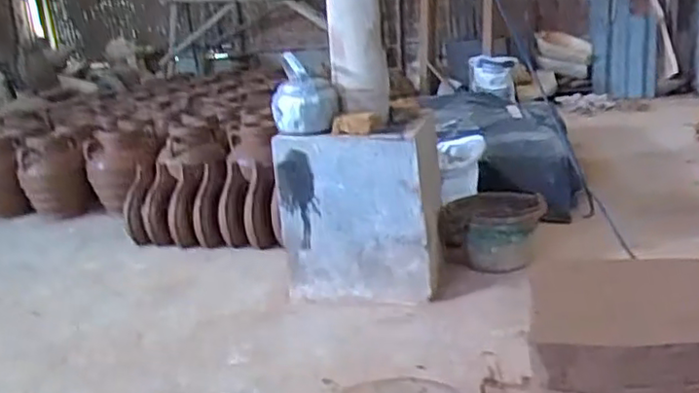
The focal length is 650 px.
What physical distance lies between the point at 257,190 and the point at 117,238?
50.0 centimetres

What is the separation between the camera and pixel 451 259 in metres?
1.894

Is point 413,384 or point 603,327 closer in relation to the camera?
point 603,327

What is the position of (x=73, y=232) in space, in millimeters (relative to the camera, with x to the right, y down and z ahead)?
(-931, 123, 2208)

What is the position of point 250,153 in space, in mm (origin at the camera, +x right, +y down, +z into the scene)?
(-320, -140, 2118)

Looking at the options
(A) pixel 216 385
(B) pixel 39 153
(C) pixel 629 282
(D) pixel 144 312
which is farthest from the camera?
(B) pixel 39 153

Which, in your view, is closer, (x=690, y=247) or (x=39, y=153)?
(x=690, y=247)

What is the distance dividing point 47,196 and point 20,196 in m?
0.274

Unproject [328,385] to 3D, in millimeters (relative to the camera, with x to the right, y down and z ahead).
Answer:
(-39, 357, 1234)

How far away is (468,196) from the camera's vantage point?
1.794 metres

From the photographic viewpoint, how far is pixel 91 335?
150.7cm

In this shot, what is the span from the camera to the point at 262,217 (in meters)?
2.030

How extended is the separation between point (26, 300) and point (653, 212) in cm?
187.9

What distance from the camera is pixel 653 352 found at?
783mm

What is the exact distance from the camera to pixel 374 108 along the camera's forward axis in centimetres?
156.6

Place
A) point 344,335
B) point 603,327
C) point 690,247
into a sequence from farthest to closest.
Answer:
1. point 690,247
2. point 344,335
3. point 603,327

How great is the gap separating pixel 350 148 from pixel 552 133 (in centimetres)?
98.5

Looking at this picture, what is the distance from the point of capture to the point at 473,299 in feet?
4.966

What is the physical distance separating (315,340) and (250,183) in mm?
783

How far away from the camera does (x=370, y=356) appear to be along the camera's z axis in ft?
4.467

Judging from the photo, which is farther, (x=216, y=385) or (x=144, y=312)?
(x=144, y=312)

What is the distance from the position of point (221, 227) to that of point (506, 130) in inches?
39.19

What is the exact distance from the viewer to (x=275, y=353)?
4.488ft
